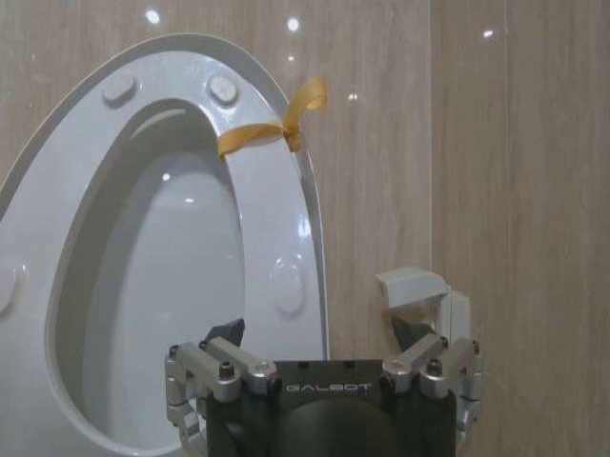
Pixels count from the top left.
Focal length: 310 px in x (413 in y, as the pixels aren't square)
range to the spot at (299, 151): 391 millimetres
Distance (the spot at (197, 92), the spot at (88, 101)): 136 millimetres
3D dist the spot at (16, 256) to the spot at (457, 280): 663 millimetres
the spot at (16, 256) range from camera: 326 millimetres
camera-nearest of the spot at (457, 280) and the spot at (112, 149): The spot at (112, 149)
